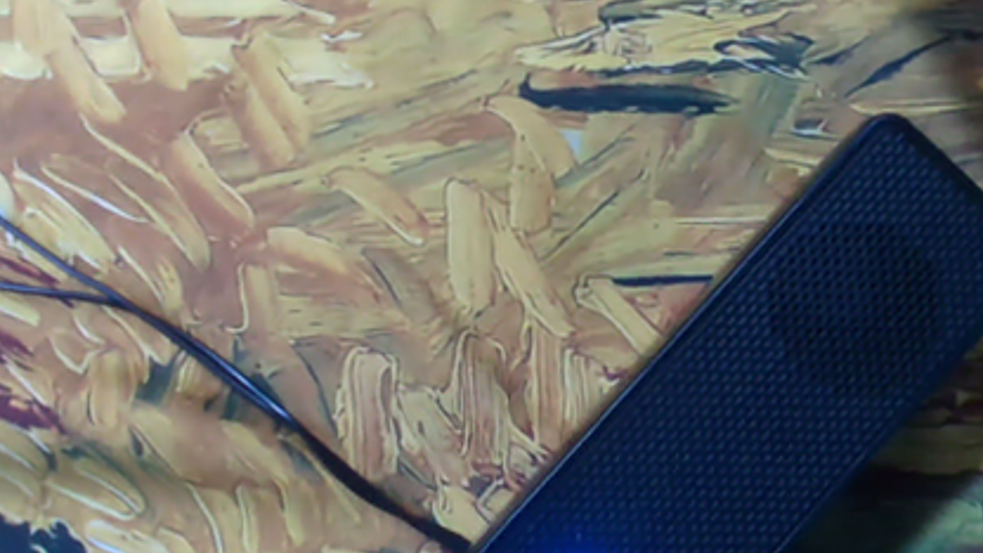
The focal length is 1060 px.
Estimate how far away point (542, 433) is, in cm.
31.7
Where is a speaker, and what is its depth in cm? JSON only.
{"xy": [832, 332], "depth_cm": 26.5}
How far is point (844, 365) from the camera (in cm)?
26.5
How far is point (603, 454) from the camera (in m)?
0.263
